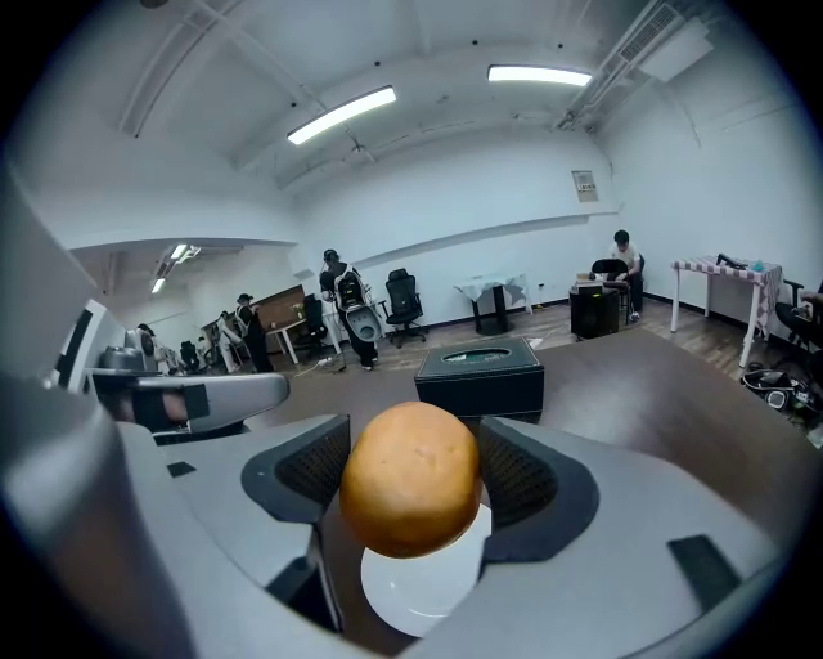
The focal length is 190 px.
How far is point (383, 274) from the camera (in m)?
3.487
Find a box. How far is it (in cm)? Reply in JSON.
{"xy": [477, 376], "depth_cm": 29.5}
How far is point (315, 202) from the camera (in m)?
3.209
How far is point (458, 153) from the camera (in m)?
2.598
